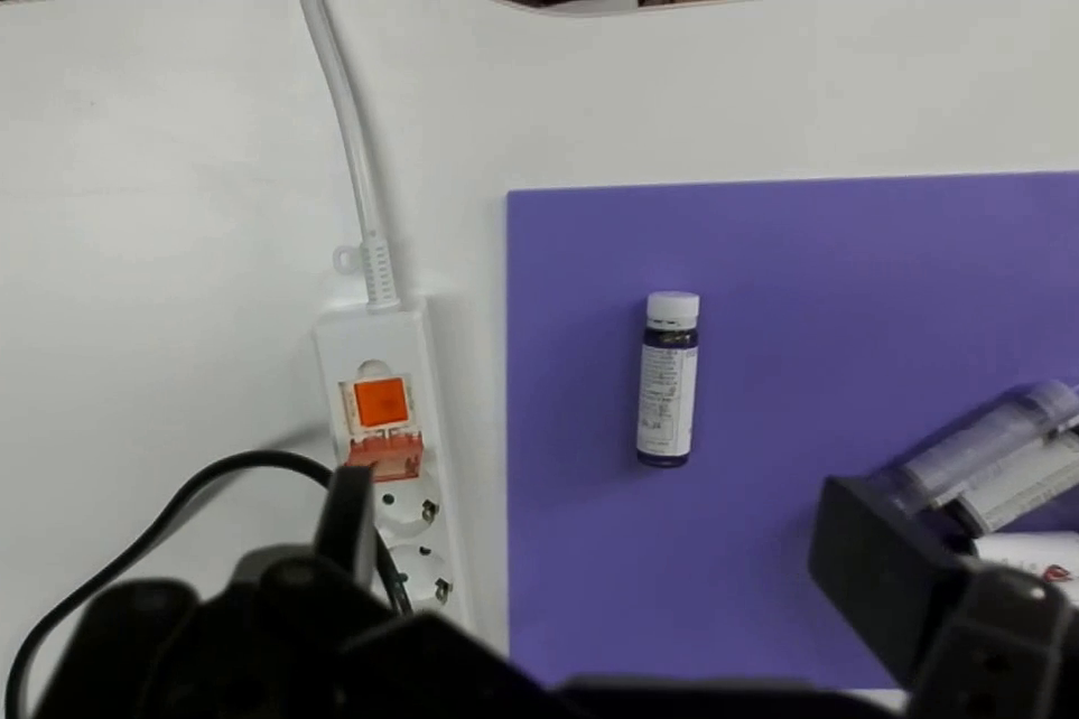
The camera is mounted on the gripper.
Trimming a strip off just one side edge, which side, left or right, would you crop to cut out the white power strip but keep the vial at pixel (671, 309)?
A) right B) left
-> B)
A vertical line sweeps across the photo from left to right. Which does it reach last, the vial or the white power strip?
A) the white power strip B) the vial
-> B)
